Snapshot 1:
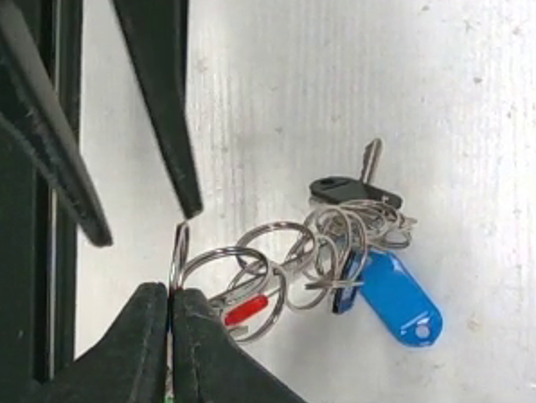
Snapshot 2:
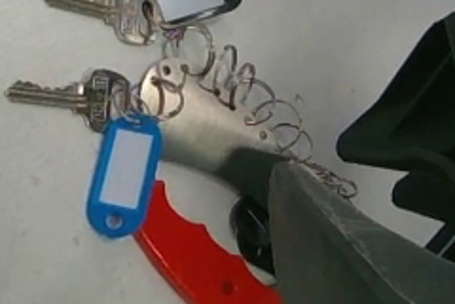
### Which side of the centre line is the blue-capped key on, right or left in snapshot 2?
left

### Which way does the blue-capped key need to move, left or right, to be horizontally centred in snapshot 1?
left

